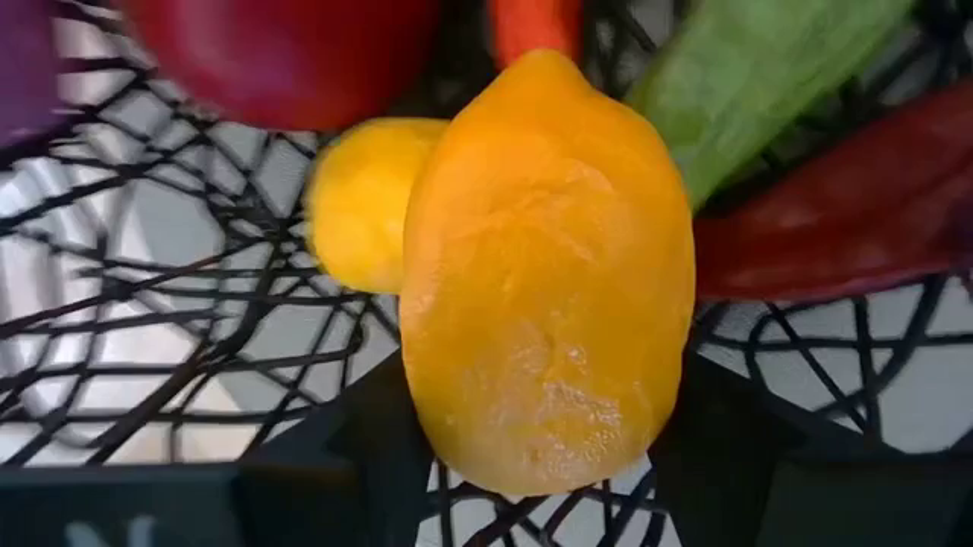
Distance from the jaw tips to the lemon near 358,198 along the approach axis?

2.6 centimeters

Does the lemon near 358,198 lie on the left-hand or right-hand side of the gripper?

Left

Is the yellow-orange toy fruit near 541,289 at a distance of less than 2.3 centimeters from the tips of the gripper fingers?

No

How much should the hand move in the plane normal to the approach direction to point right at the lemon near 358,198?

Left: 4.2 centimeters, up: 2.9 centimeters

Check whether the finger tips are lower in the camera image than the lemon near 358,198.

Yes

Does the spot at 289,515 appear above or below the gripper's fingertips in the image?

Below

